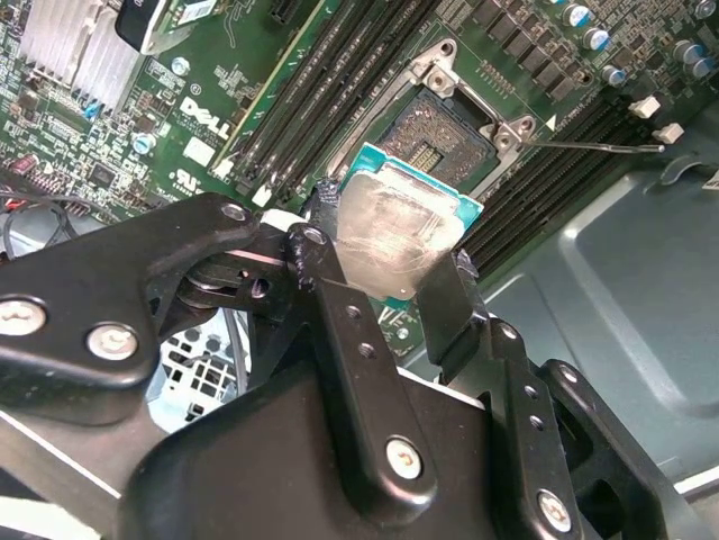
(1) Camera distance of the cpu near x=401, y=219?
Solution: 6 in
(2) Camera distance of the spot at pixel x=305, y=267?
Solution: 4 in
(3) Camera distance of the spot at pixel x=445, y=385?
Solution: 5 in
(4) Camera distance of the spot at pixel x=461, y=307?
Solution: 5 in
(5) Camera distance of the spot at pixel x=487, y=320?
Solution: 5 in
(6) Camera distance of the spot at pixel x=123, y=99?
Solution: 8 in
